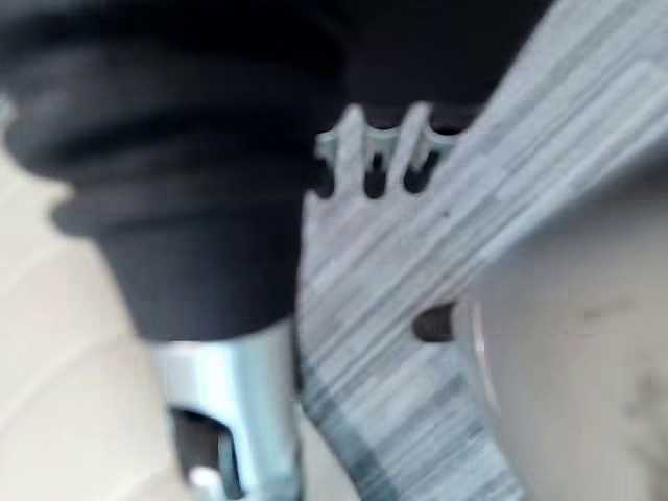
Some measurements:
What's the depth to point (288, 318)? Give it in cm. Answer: 7.0 centimetres
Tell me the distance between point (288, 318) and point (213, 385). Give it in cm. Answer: 2.0 centimetres
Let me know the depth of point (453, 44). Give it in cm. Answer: 6.1 centimetres
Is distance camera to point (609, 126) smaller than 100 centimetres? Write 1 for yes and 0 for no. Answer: 1
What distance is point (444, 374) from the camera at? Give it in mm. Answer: 528 millimetres
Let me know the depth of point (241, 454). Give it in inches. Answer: 2.6 inches
